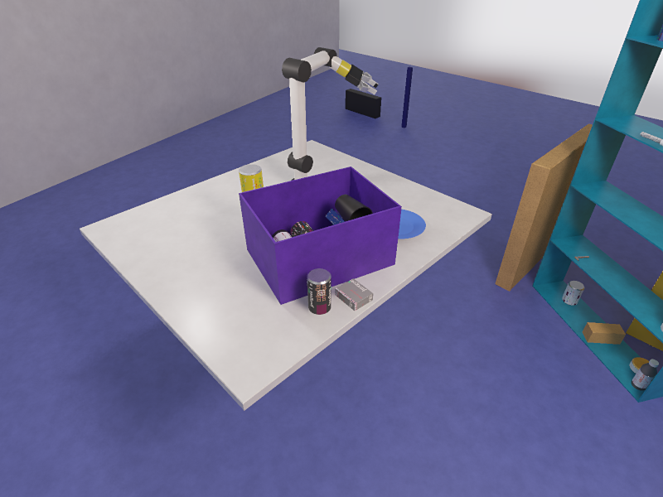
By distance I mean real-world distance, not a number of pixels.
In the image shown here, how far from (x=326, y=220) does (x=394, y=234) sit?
0.320 m

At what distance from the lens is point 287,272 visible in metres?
1.180

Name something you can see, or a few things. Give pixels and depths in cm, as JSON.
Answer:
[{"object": "box", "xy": [354, 294], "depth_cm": 123.1}, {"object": "cup", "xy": [350, 206], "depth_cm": 131.9}, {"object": "can", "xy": [319, 291], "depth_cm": 114.6}]

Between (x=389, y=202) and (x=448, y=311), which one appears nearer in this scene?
(x=389, y=202)

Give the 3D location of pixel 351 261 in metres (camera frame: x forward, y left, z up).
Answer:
(1.280, -0.061, -0.039)

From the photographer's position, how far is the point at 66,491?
1464 mm

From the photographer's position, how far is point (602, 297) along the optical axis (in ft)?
7.316

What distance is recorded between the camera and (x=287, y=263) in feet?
3.821

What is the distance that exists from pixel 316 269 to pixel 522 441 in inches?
43.27

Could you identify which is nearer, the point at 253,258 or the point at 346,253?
the point at 346,253

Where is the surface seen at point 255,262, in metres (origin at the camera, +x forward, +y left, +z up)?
(1.385, 0.246, -0.047)

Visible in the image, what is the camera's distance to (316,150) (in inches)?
82.81

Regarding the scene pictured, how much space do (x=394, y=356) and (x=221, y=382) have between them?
1061mm

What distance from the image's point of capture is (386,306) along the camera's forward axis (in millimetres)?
2183

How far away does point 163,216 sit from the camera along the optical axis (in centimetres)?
162.0

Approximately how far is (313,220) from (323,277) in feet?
1.325

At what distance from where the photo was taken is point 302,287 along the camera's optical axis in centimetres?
123.9

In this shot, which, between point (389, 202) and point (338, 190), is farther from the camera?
point (338, 190)
